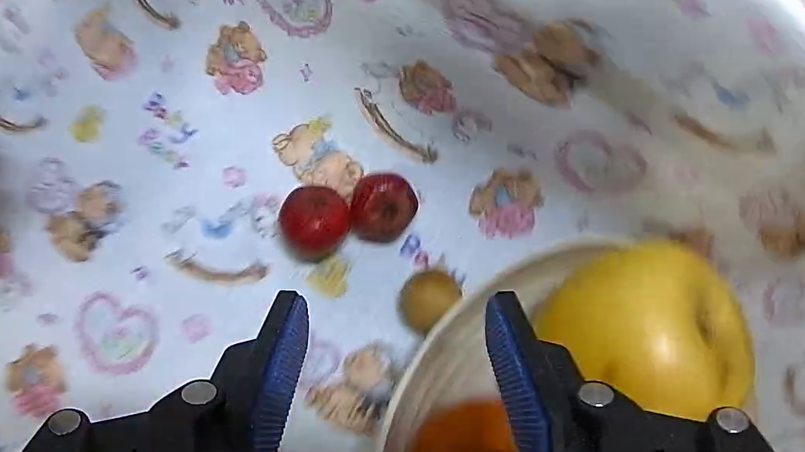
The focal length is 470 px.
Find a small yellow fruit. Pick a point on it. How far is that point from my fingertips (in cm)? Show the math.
Where the fingertips would meet: pixel (400, 310), depth ≈ 12.9 cm
Small yellow fruit: pixel (427, 291), depth ≈ 17.7 cm
Forward = object depth - fingertip depth = 17.7 - 12.9 = 4.8 cm
Right of the fingertips ≈ 1.1 cm
Down from the fingertips ≈ 0.6 cm
Distance = sqrt(forward^2 + right^2 + down^2) = sqrt(4.8^2 + 1.1^2 + 0.6^2) = 5.0 cm
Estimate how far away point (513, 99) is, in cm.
16.1
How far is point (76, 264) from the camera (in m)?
0.161
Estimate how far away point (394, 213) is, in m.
0.179
